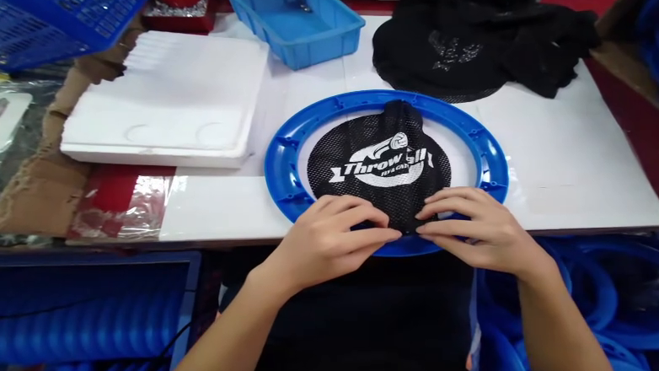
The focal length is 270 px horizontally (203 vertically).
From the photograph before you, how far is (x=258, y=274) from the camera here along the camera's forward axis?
11.00 inches

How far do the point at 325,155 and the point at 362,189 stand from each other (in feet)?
0.256

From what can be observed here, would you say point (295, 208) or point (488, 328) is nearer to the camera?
point (295, 208)

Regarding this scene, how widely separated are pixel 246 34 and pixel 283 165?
30.5cm

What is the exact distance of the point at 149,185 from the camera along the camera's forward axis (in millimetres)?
360

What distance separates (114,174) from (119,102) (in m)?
0.109

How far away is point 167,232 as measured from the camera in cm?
33.1

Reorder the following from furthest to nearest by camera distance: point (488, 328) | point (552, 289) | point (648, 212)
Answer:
point (488, 328)
point (648, 212)
point (552, 289)

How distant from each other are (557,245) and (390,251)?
0.617 m

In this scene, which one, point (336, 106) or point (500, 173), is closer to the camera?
point (500, 173)

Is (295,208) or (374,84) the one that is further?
(374,84)

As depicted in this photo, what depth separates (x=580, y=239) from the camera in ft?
1.935

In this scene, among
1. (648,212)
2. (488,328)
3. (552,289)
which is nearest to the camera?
(552,289)

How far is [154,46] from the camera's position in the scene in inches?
15.44

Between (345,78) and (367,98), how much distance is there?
7.2 cm

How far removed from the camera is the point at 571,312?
0.837 ft

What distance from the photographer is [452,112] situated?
0.354 m

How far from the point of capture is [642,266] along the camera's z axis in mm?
582

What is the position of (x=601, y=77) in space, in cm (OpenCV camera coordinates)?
(44.7, -23.6, 39.1)

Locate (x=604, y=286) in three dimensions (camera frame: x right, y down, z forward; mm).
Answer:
(615, 300, 514)

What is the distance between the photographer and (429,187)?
1.013 feet

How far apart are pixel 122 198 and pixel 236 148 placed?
0.157 meters

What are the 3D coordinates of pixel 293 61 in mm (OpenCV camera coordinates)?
(-47, -233, 406)
